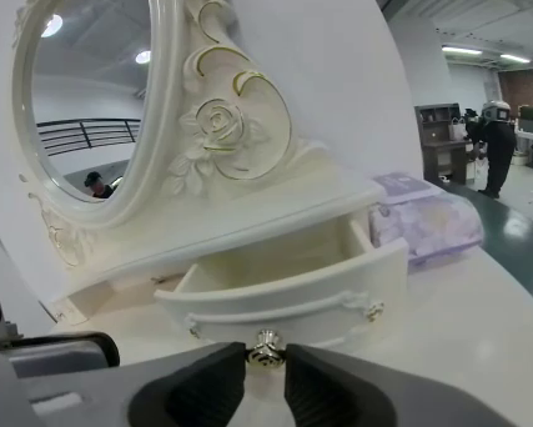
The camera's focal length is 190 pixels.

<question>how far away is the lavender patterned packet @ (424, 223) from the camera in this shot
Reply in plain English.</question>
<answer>0.137 m, roughly.</answer>
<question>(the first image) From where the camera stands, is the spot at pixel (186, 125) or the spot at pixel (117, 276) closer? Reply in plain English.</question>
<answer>That would be the spot at pixel (117, 276).</answer>
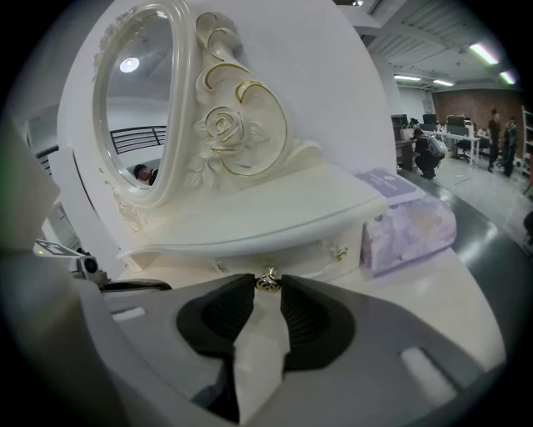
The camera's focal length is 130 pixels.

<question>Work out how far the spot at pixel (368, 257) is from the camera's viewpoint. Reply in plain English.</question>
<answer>Estimated at 0.096 m.</answer>
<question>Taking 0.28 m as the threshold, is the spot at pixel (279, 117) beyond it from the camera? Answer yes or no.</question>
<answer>no</answer>
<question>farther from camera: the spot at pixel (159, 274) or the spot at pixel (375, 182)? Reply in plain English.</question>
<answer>That's the spot at pixel (159, 274).</answer>
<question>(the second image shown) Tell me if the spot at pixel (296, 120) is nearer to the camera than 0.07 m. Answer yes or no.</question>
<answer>no</answer>
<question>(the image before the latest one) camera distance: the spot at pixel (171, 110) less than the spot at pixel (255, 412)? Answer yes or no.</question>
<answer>no</answer>
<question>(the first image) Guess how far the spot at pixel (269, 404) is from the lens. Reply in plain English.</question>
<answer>About 0.087 m.</answer>
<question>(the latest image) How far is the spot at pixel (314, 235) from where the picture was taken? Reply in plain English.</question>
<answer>The spot at pixel (314, 235) sits about 0.069 m away.</answer>
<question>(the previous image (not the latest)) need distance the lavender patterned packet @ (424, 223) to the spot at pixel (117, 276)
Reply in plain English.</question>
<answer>Around 0.342 m.</answer>
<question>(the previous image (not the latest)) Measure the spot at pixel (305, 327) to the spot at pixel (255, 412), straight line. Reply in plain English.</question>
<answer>Around 0.073 m.</answer>
